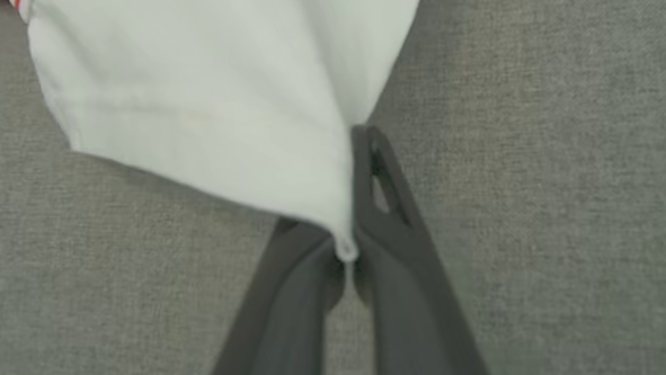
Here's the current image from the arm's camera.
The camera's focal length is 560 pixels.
Input: How far is the point at column 51, row 18 from where the picture was taken? Use inches.
Output: 6 inches or so.
Input: How far is the point at column 602, row 132 from where the picture was taken? Use inches.
Output: 5 inches or so.
Input: How far is the point at column 88, row 291 from where the picture was taken? Use inches.
Output: 7 inches or so.
Input: How far is the point at column 470, row 42 from where the picture was taken? Use inches.
Output: 6 inches or so.
Input: How far is the point at column 117, row 222 from where the picture was taken? Use inches.
Output: 6 inches or so.
